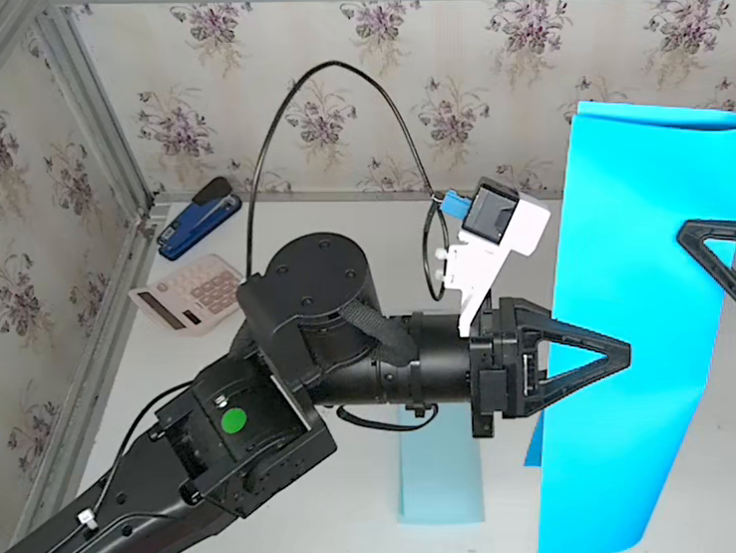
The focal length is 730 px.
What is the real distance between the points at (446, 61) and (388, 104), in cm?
68.7
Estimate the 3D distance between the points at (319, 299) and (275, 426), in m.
0.090
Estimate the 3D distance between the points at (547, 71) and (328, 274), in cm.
80.0
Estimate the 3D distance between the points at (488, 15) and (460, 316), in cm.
71.2
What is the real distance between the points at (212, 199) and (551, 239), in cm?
86.6
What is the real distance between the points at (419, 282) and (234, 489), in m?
0.158
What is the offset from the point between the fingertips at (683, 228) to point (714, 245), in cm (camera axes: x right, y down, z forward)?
1.9, 1.0, 0.2
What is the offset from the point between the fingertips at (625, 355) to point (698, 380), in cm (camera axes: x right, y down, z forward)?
4.6, 1.6, -0.2
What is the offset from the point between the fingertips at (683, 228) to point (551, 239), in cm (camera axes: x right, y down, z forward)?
-7.8, 0.6, 0.8
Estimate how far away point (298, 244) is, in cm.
40.7
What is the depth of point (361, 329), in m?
0.384
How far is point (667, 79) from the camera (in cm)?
111.9
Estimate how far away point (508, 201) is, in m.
0.427
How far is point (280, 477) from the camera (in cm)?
42.9
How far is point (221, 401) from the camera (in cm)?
43.0
